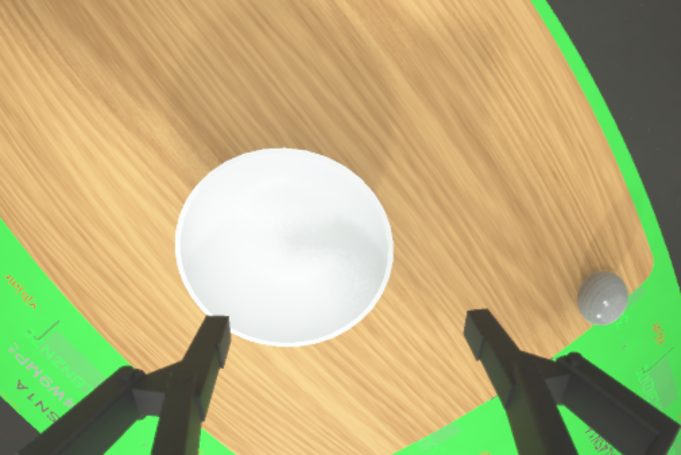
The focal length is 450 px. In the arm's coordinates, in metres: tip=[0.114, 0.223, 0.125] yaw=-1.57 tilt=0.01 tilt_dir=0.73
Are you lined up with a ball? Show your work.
Ball: at (602, 297)
Spot straight below the gripper: (332, 191)
Gap right in the image ~ 0.199 m
Gap up in the image ~ -0.077 m
Image right, in the arm's axes = (cos(yaw), sin(yaw)) = (cos(-1.57), sin(-1.57)) = (0.001, -1.000)
Image up, in the arm's axes = (-sin(yaw), cos(yaw)) = (1.000, 0.001)
Move = gap right * image right + gap up * image up = 0.199 * (0.001, -1.000) + (-0.077) * (1.000, 0.001) = (-0.077, -0.199) m
Target = tip + move = (0.114, 0.223) + (-0.077, -0.199) = (0.037, 0.024) m
Distance to move = sqrt((-0.077)**2 + (-0.199)**2) = 0.213 m
Lined up (within 0.02 m)? 0.213 >= 0.02, so no
